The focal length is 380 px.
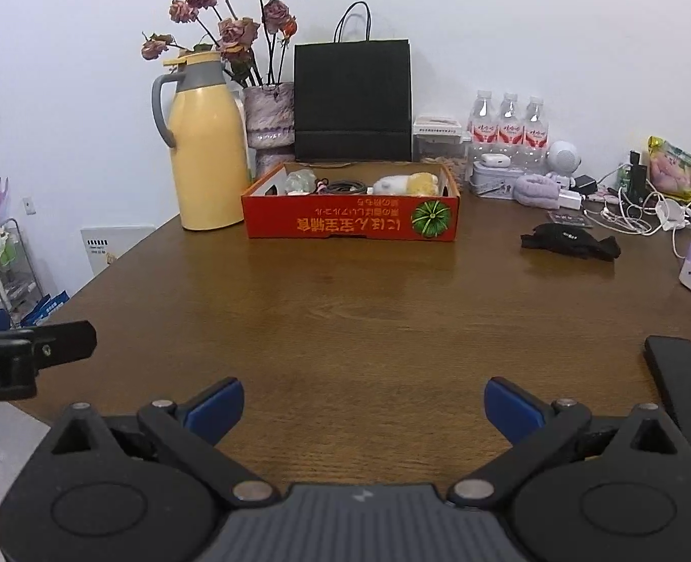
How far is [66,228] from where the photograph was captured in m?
1.198

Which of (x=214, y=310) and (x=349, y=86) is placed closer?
(x=214, y=310)

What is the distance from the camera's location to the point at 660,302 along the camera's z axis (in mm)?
368

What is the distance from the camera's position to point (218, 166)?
0.578 meters

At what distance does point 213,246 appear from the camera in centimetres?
56.4

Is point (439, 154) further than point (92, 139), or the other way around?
point (92, 139)

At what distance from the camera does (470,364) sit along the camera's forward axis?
31.6 cm

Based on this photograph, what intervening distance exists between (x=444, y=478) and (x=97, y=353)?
36.6cm

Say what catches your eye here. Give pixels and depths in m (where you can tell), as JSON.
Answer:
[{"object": "black phone", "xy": [688, 396]}, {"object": "yellow jug", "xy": [208, 143], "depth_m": 0.552}, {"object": "brown table", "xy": [367, 303], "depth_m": 0.409}, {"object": "black paper bag", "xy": [352, 100], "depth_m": 0.710}, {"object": "red cardboard box", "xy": [352, 221], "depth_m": 0.537}]

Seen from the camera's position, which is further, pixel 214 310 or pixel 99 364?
pixel 214 310

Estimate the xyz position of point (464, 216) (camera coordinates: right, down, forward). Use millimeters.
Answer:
(205, -113, 623)

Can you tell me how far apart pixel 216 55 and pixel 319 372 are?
0.530 meters

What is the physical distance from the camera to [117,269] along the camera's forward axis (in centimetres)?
51.6

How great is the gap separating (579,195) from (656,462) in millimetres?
783

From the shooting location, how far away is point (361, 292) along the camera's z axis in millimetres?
426

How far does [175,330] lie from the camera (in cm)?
37.9

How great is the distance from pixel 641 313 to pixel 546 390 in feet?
0.687

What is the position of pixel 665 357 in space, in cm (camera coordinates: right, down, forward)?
(31.6, 7.5, 26.8)
